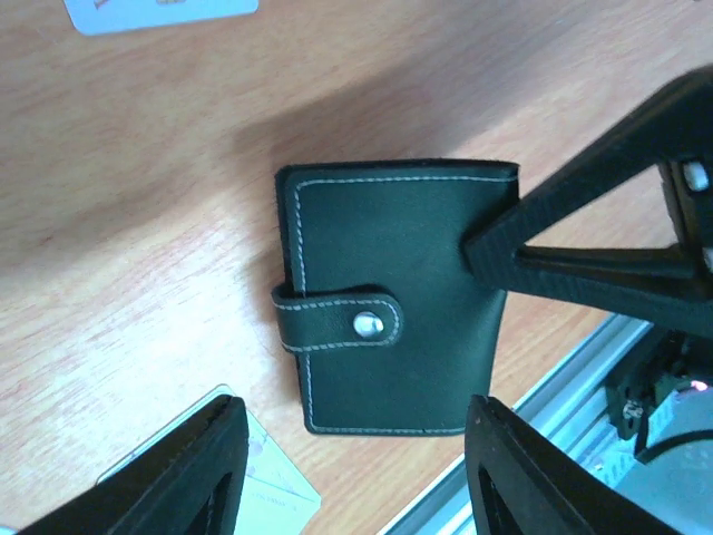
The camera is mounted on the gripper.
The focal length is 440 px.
With a left-right mirroring error, which side of the gripper would the white card at (x=95, y=17) show up on in the camera image, left or right?
(A) right
(B) left
A
Turning the photo upside down by spinning it 180 degrees, on which side would the white card at (x=95, y=17) appear, left or right?
(A) right
(B) left
A
